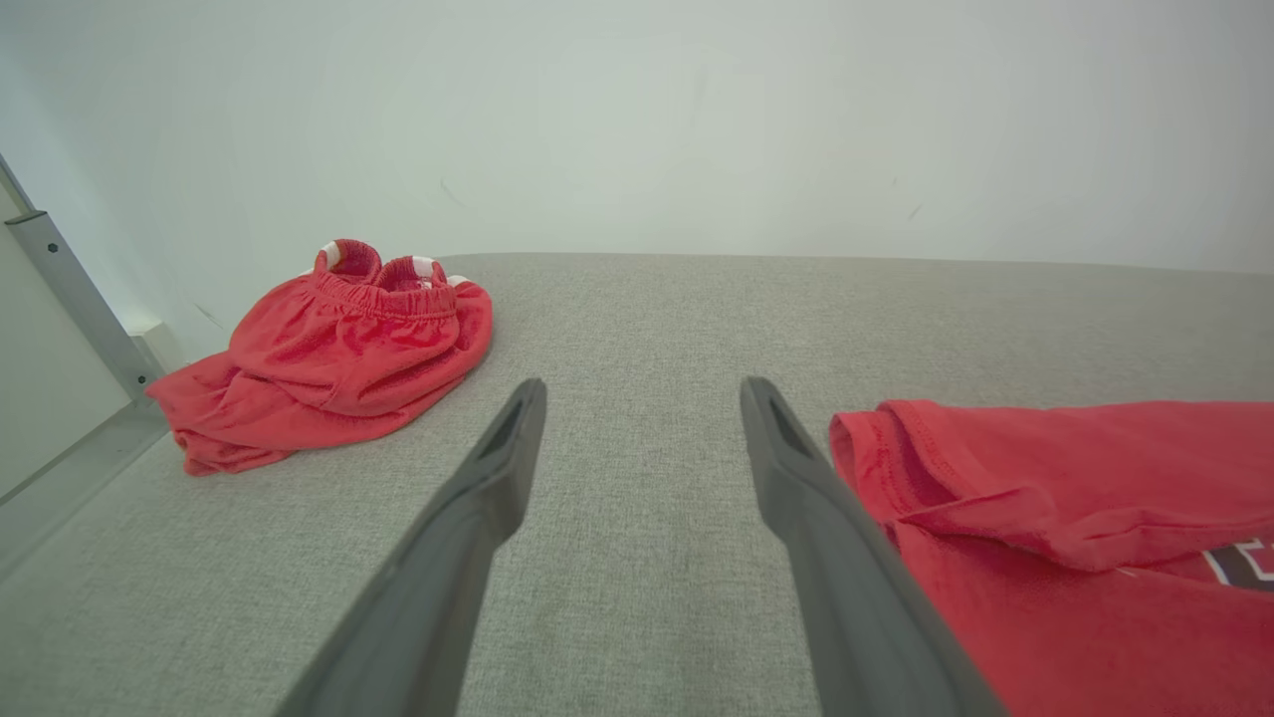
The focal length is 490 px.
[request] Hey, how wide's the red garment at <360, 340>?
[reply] I'd estimate 0.171 meters.
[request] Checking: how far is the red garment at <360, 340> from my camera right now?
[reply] It's roughly 0.264 meters from the lens.
